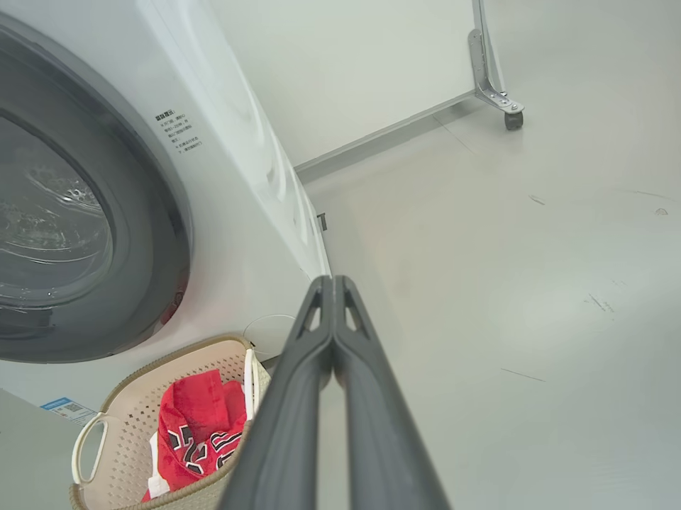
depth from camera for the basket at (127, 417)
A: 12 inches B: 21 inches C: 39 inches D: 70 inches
B

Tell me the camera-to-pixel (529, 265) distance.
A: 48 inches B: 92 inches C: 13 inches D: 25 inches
D

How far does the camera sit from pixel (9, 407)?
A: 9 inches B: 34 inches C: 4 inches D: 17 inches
B

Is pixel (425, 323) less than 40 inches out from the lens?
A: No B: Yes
B

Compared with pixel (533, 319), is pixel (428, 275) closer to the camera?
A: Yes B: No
B

